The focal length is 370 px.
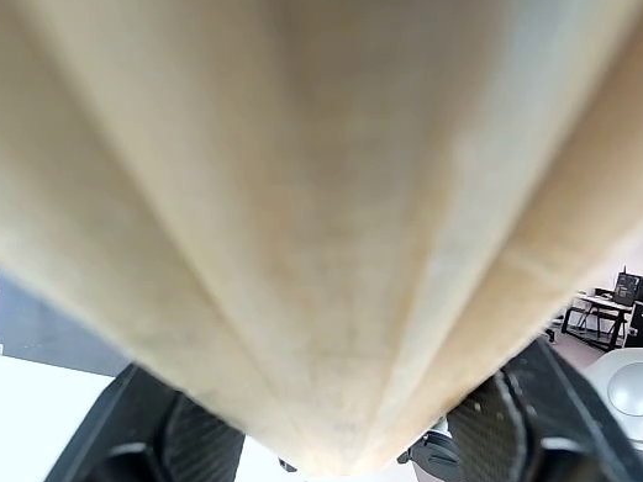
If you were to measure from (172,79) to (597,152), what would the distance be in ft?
0.258

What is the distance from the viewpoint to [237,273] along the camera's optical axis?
6.8cm

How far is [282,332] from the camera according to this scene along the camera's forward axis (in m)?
0.064

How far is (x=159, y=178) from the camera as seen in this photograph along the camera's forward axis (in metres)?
0.072

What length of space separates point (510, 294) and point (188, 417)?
0.180 ft

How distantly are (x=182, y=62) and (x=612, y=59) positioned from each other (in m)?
0.072

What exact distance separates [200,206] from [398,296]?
3.9cm

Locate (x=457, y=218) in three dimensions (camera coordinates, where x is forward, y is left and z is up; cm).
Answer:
(5.7, -2.1, 0.3)

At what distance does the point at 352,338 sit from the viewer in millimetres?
60

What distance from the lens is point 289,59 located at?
0.063 m

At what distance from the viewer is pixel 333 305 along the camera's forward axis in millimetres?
59

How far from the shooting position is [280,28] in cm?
6.3

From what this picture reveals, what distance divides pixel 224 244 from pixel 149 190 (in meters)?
0.019

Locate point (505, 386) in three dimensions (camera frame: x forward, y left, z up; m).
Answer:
(0.058, -0.029, -0.023)

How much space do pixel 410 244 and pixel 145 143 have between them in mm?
59

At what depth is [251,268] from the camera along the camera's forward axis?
0.066 m

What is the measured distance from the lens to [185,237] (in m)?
0.071

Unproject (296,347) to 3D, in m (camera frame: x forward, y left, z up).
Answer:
(0.063, 0.004, -0.018)
